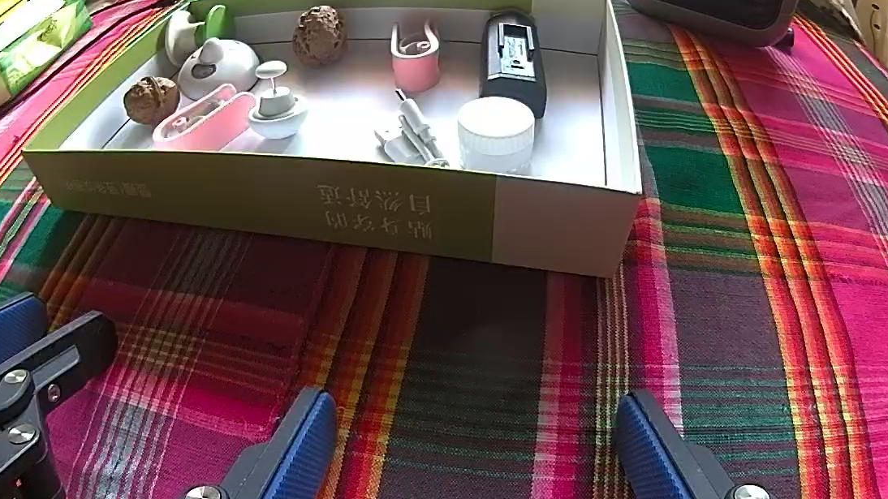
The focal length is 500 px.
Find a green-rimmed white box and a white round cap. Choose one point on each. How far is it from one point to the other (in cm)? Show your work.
Green-rimmed white box: at (324, 182), depth: about 13.3 cm
White round cap: at (496, 127), depth: about 16.3 cm
Difference in the image plane: about 5.4 cm
Depth difference = 16.3 - 13.3 = 3.0 cm
Distance = sqrt(difference in the image plane^2 + depth difference^2) = sqrt(5.4^2 + 3.0^2) = 6.2 cm
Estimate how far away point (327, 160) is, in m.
0.127
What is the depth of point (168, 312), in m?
0.141
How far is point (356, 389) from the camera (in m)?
0.127
